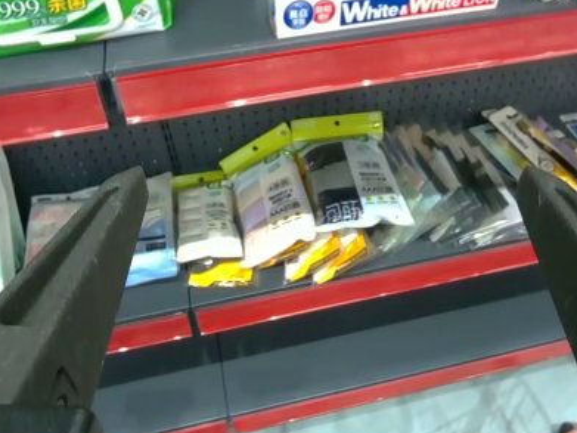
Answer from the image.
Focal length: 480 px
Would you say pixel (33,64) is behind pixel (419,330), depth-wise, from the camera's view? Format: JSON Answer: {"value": false}
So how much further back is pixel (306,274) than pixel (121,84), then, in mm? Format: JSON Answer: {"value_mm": 329}
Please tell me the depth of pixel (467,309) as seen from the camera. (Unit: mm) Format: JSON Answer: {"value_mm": 1082}
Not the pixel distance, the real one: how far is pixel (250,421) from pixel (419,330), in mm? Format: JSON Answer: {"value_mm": 404}
